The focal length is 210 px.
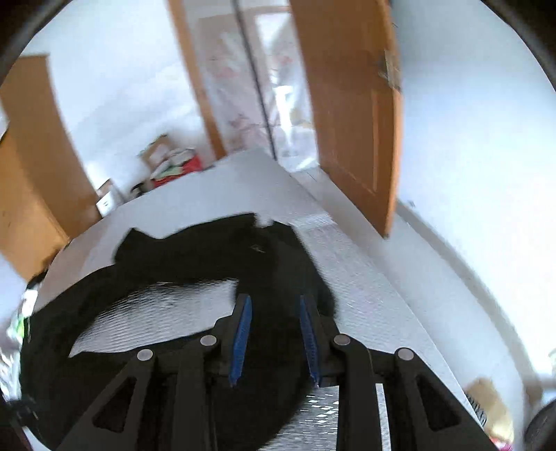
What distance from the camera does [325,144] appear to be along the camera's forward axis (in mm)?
1522

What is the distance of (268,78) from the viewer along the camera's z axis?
127.0 centimetres

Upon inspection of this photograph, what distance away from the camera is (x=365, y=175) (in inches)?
43.55

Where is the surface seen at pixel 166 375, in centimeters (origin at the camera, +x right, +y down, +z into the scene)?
(-4.1, 5.0, 6.3)

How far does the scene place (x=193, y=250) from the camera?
0.854 feet

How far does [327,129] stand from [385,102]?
0.747 metres

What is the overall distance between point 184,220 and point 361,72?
3.243 feet

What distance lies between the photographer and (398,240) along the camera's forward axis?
108.7 cm

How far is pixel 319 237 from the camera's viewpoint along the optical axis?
0.271 meters

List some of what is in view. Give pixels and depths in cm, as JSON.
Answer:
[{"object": "wooden door", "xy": [351, 115], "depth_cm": 97.5}]

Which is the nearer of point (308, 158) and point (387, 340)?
point (387, 340)

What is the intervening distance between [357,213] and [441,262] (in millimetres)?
626

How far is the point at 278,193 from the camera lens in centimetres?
36.2

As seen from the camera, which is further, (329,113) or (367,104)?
(329,113)

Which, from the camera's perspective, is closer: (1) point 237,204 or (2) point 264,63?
(1) point 237,204

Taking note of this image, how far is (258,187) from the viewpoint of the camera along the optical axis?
393 millimetres

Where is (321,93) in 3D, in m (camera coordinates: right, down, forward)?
(0.313, -1.023, 1.165)

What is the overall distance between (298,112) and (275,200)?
156.5 centimetres
